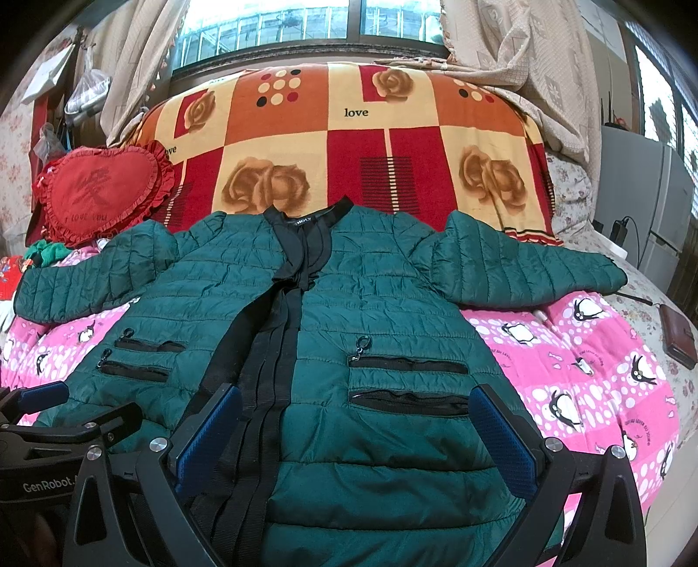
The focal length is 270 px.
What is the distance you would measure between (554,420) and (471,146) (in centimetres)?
59.2

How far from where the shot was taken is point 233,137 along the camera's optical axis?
519 millimetres

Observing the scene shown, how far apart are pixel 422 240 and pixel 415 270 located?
0.265ft

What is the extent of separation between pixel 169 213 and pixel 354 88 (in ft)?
1.813

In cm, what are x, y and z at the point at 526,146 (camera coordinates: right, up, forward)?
(44.9, 41.8, 48.7)

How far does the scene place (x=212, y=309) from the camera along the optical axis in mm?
277

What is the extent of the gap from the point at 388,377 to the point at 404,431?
0.183 ft

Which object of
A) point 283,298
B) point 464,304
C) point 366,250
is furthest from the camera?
point 366,250

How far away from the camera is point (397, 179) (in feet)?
1.723

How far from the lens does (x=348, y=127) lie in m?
0.514

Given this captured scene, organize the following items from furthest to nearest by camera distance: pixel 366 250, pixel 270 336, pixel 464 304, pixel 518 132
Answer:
pixel 518 132 → pixel 366 250 → pixel 464 304 → pixel 270 336

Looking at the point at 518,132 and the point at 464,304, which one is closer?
the point at 464,304

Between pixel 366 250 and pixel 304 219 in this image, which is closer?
pixel 366 250

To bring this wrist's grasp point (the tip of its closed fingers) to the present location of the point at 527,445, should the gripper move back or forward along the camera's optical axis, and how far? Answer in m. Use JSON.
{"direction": "back", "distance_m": 0.067}

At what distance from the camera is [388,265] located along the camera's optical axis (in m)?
0.403

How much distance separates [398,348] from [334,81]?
2.171ft

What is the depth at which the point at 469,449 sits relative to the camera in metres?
0.158

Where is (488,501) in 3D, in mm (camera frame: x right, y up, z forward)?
(88, -123, 124)

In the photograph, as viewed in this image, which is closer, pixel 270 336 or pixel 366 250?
pixel 270 336

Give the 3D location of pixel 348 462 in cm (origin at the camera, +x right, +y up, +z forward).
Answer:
(-0.2, -9.4, 14.7)

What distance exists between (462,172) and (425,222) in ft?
0.526

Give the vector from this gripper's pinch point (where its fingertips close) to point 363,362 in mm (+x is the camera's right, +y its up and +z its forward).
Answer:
(10, -9, 102)

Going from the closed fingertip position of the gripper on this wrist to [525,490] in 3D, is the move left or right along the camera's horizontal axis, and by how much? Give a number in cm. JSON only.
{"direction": "right", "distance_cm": 5.2}

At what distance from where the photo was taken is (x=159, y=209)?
525 mm

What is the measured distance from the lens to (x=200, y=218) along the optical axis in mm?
529

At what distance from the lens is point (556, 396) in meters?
0.223

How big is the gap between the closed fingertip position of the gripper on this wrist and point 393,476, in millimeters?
68
